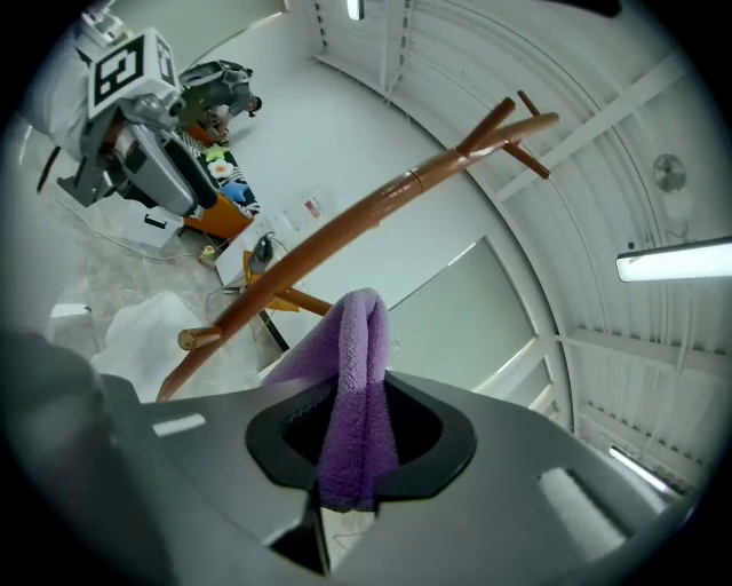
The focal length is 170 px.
**Estimate the camera's range to the surface at <484, 373>.
(A) 7.7 feet
(B) 5.3 feet
(C) 11.2 feet
(D) 16.3 feet**
(B) 5.3 feet

**depth of the surface at <429, 276>
(A) 2.6 feet
(B) 5.2 feet
(C) 0.7 feet
(D) 1.3 feet**
(B) 5.2 feet

**Which one is closer up, the surface at <246, 145> or the surface at <301, 248>?
(A) the surface at <301, 248>
(B) the surface at <246, 145>**
(A) the surface at <301, 248>

**Taking depth into account, what's the distance between the surface at <246, 145> and the surface at <301, 248>?
(A) 5.1 feet
(B) 9.0 feet**
(B) 9.0 feet

**What is the distance between the camera and the surface at <264, 251>?
(A) 0.6 feet
(B) 3.4 feet
(C) 1.0 feet
(D) 1.9 feet**
(B) 3.4 feet

**Can you tell how far the surface at <472, 380> is from the camera?
(A) 1.3 feet
(B) 5.3 feet
(C) 3.3 feet
(D) 2.1 feet**
(B) 5.3 feet

**Find the depth of the surface at <368, 140>.
(A) 5.2 feet
(B) 11.4 feet**
(A) 5.2 feet

